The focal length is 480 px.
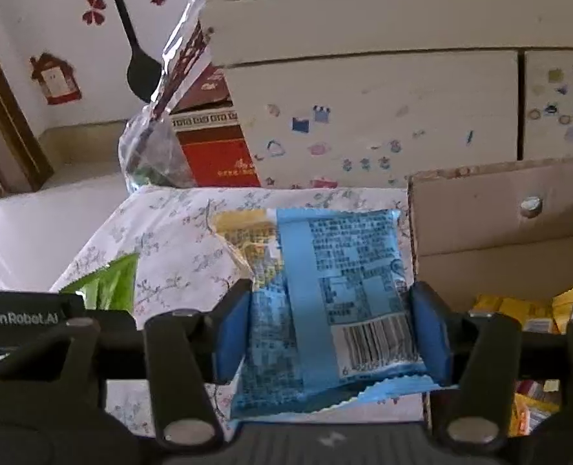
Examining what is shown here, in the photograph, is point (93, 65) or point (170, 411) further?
point (93, 65)

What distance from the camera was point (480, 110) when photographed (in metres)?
0.362

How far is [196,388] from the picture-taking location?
7.2 centimetres

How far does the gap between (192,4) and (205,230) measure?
1.641 ft

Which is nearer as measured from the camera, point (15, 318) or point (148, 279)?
point (15, 318)

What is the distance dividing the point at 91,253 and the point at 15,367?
456mm

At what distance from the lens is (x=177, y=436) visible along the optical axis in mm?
60

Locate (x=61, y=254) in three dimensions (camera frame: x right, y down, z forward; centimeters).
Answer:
(-50.8, 5.9, 100.5)

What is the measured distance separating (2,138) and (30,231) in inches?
11.30

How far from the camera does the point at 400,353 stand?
0.391 ft

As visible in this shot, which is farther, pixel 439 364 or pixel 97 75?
pixel 97 75

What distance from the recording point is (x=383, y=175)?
44.0 cm

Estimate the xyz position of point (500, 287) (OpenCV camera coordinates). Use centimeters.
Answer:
(15.1, 4.3, 32.1)

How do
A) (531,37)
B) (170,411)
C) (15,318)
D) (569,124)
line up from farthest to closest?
(569,124), (531,37), (15,318), (170,411)

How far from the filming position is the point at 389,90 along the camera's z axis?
37.9cm

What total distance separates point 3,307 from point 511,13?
0.358m

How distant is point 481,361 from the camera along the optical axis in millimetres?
75

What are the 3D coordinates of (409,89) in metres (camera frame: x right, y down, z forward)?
(0.100, -0.116, 0.372)

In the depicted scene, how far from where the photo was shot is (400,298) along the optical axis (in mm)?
128

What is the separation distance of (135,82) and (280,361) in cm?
107.8

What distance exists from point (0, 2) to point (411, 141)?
3.854 feet

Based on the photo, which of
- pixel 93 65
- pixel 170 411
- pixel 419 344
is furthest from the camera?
pixel 93 65

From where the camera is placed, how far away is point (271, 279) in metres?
0.134
